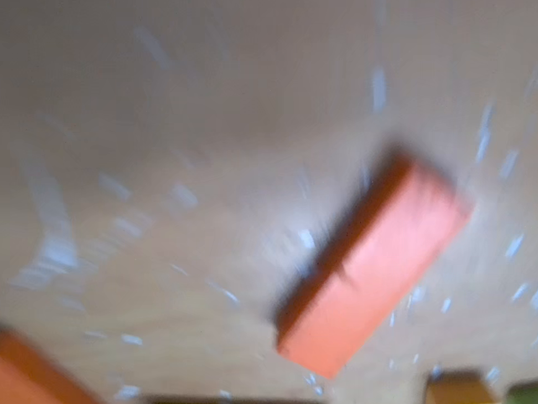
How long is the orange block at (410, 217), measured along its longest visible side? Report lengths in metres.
about 0.09 m
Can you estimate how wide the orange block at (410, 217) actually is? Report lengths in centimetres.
about 3 cm
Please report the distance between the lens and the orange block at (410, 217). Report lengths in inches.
about 5 in
